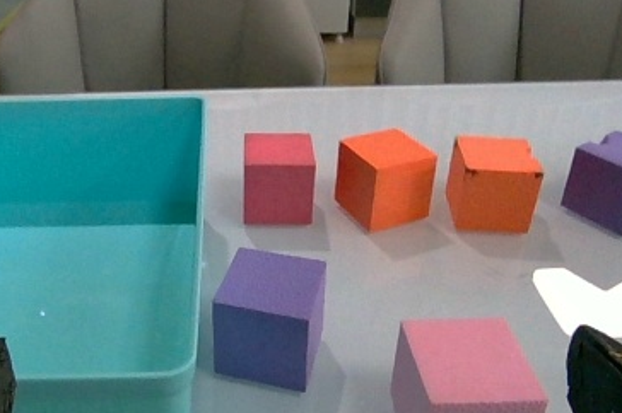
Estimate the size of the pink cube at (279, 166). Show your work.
True size: about 7.8 cm
Opposite edges: (278, 224), (280, 134)
Size in pixels = sqrt((280 - 278)^2 + (224 - 134)^2) = 90 px
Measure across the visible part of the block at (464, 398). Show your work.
True size: about 8.4 cm
Opposite edges: (393, 400), (546, 397)
Size in pixels = sqrt((546 - 393)^2 + (400 - 397)^2) = 153 px
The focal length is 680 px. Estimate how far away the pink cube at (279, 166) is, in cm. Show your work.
Depth = focal length * true size / size in pixels = 680 * 7.8 / 90 = 58.9 cm
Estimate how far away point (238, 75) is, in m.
1.011
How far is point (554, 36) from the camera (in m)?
1.010
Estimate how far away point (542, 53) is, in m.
1.023
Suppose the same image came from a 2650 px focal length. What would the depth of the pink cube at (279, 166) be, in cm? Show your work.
Depth = focal length * true size / size in pixels = 2650 * 7.8 / 90 = 229.7 cm
